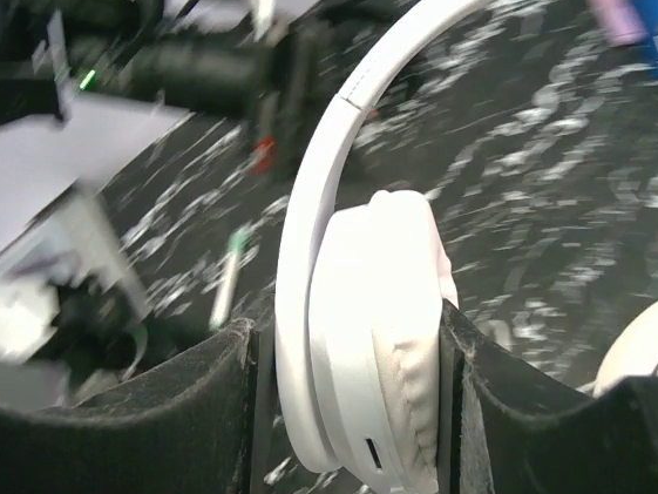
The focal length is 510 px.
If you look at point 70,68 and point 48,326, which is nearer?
point 70,68

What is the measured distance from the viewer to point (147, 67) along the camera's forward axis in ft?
1.07

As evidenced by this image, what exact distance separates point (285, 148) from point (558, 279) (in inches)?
12.74

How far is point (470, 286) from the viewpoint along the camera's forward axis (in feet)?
1.73

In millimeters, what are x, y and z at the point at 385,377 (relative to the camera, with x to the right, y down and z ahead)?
(13, 29, 111)

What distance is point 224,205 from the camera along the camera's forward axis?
69.8cm

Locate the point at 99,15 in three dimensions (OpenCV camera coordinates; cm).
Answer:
(-12.9, -13.0, 29.9)

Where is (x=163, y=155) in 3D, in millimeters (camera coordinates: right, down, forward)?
(-243, -136, 781)

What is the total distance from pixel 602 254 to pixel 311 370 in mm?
462

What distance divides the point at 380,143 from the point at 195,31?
344 mm

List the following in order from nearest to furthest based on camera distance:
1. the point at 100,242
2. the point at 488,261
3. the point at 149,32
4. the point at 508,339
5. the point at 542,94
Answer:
the point at 149,32 < the point at 508,339 < the point at 488,261 < the point at 542,94 < the point at 100,242

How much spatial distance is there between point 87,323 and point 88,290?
0.161ft

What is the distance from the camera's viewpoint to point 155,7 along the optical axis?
0.996 feet

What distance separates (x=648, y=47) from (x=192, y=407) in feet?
2.13

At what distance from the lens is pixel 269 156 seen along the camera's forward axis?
1.117ft

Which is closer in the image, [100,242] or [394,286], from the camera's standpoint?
[394,286]

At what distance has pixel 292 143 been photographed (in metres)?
0.33

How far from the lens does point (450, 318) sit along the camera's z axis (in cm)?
11.7

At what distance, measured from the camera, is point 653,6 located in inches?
20.48

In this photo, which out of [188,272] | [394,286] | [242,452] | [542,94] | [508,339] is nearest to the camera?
[242,452]

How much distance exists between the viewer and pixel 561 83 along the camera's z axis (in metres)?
0.58

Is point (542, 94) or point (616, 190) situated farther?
point (542, 94)

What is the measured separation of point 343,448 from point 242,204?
0.59m
